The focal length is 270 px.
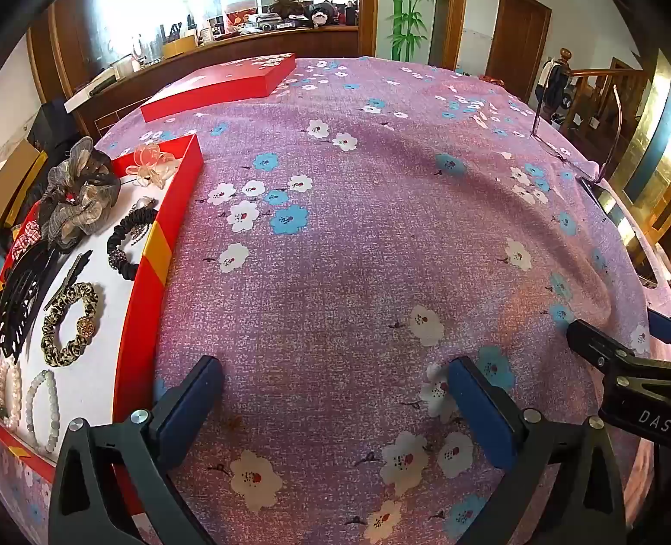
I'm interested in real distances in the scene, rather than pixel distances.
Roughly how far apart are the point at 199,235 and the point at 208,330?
7.0 centimetres

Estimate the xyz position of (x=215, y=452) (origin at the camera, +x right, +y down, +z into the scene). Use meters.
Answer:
(-0.052, 0.077, 0.087)

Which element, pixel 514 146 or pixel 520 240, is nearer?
pixel 520 240

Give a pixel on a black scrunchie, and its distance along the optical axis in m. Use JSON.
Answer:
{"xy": [125, 248], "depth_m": 0.150}

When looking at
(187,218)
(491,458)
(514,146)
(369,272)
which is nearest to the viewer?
(491,458)

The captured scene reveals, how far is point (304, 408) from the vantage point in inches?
3.95

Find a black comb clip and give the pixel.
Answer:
(19, 304)

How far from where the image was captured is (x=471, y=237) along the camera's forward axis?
6.09 inches

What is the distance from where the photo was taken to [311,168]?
0.641 feet

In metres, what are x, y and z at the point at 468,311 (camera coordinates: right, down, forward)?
(0.069, 0.020, 0.125)

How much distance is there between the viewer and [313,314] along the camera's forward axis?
0.13 m

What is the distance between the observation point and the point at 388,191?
0.586 feet

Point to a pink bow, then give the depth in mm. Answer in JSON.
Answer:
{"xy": [151, 164], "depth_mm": 197}

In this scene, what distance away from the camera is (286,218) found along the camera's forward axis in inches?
6.41

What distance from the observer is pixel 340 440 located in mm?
93

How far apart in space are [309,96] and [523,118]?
378 mm

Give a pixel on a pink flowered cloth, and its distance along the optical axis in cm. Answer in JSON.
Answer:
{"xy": [360, 261], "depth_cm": 14.4}

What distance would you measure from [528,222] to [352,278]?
0.15 metres

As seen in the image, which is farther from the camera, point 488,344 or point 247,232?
point 247,232

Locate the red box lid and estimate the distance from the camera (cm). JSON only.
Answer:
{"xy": [226, 86], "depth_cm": 29.3}

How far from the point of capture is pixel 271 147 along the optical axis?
217mm

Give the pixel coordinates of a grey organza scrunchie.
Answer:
(77, 196)

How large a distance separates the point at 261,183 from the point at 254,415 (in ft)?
0.51
